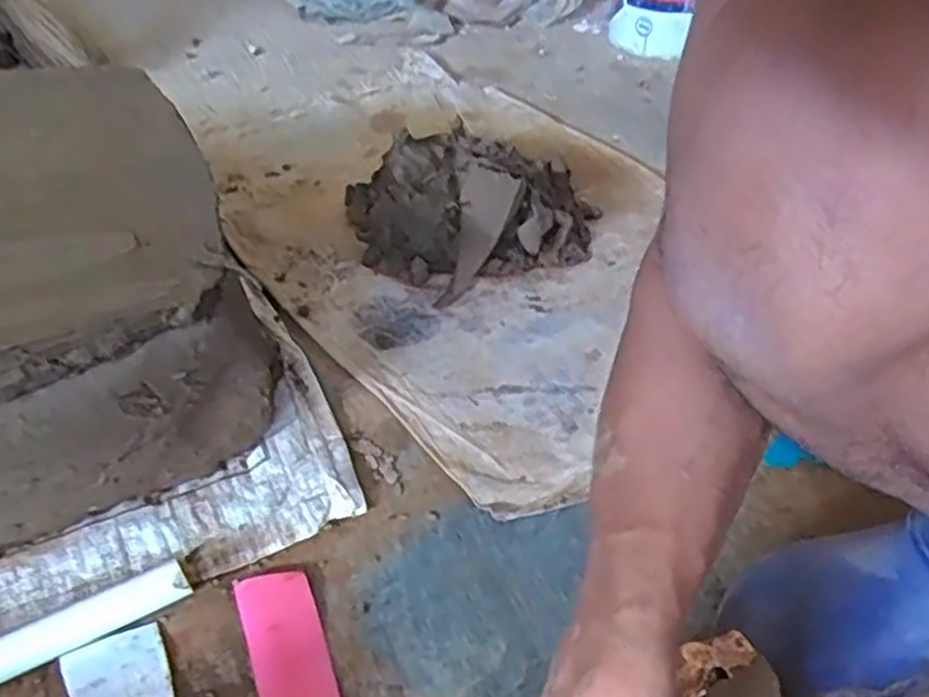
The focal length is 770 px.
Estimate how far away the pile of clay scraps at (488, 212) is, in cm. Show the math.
Edges: (346, 212), (601, 212)
Physical size ≈ 26.0 cm
Apparent size = 601 − 346 = 255 px
Depth = focal length × physical size / apparent size = 770 × 26.0 / 255 = 78.5 cm
